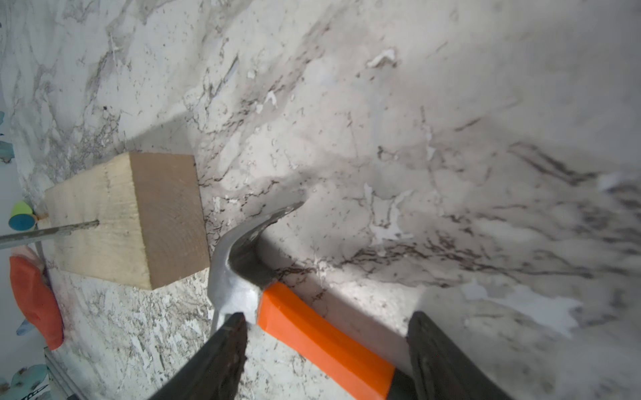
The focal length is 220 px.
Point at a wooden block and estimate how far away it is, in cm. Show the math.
Position in the image: (145, 247)
Opposite edges: (115, 157), (137, 286)
Size in the image = sqrt((137 - 115)^2 + (286 - 157)^2) = 131 px
Real size: about 7.6 cm
Depth = focal length * real size / size in the image = 220 * 7.6 / 131 = 12.8 cm
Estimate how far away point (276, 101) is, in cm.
12.2
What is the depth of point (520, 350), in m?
0.081
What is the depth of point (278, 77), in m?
0.119
